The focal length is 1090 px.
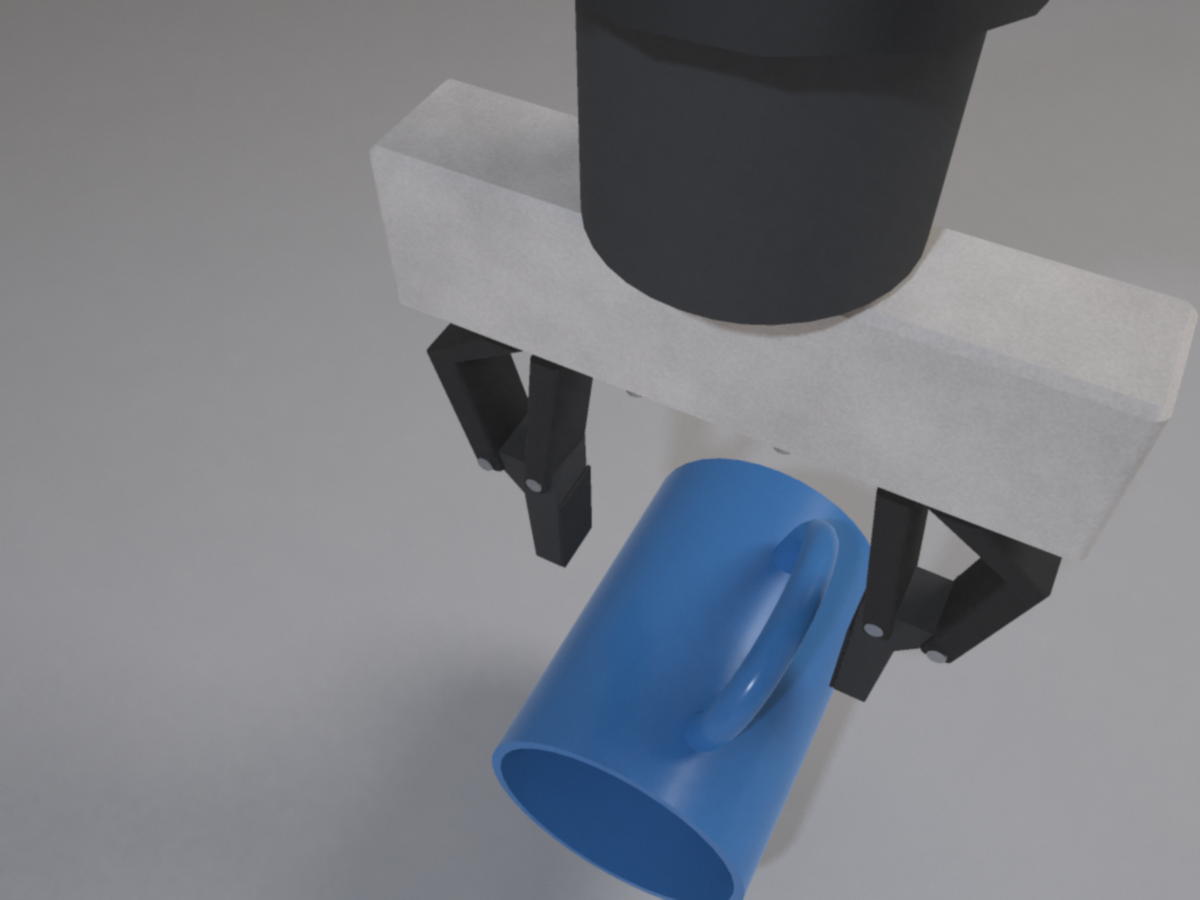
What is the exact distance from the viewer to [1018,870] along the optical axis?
14.70 inches

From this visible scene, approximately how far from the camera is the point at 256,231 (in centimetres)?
76.6

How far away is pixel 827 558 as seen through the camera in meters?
0.282

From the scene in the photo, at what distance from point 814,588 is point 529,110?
0.442ft

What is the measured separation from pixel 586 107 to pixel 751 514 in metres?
0.177

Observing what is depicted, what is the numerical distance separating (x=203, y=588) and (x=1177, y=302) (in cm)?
41.3

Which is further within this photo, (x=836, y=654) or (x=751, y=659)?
(x=836, y=654)

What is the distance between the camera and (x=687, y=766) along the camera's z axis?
0.280 metres

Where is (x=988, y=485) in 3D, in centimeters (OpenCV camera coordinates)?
(7.1, 0.6, 19.9)

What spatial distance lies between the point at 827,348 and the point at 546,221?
0.190 ft

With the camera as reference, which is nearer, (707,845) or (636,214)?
(636,214)

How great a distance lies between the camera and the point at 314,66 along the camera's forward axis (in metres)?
1.052

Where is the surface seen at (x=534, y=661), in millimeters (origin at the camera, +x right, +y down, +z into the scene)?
(-27, 87, 449)

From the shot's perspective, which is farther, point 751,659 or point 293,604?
point 293,604

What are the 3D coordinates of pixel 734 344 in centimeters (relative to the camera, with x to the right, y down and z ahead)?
(2.5, -2.0, 20.5)

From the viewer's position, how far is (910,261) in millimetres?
184

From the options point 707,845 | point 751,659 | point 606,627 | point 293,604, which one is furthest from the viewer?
point 293,604

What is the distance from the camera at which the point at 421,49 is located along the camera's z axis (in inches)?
43.05

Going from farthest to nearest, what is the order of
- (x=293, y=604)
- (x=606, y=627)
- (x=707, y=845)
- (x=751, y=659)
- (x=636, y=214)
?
(x=293, y=604) → (x=707, y=845) → (x=606, y=627) → (x=751, y=659) → (x=636, y=214)

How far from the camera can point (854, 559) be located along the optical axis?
0.334 metres

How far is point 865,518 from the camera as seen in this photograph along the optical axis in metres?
0.520

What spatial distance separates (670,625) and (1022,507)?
0.125 m

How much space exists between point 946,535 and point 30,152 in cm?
77.8
